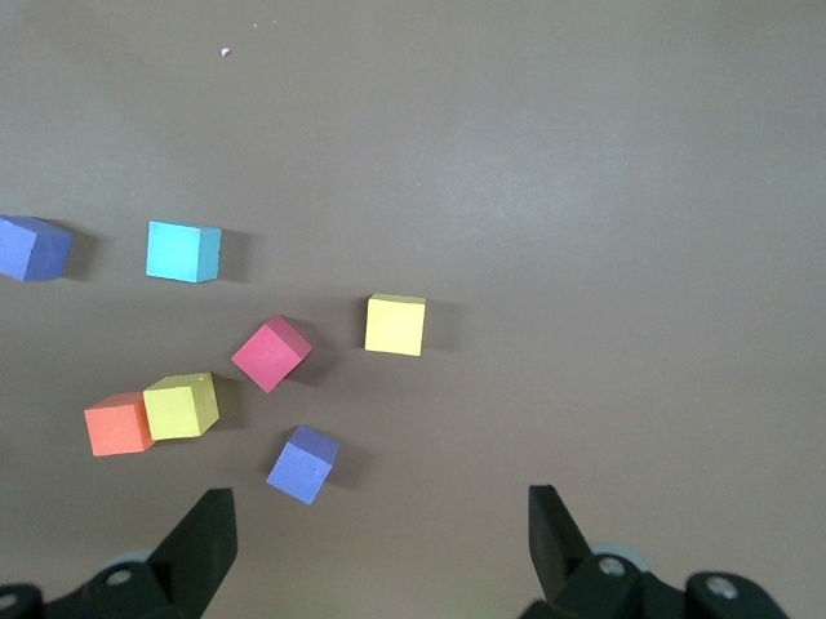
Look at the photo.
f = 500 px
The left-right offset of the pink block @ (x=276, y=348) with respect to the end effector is 14.4 cm left.
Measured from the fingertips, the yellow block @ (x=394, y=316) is 40.1 cm away.
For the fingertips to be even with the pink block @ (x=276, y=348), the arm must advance 40.4 cm.
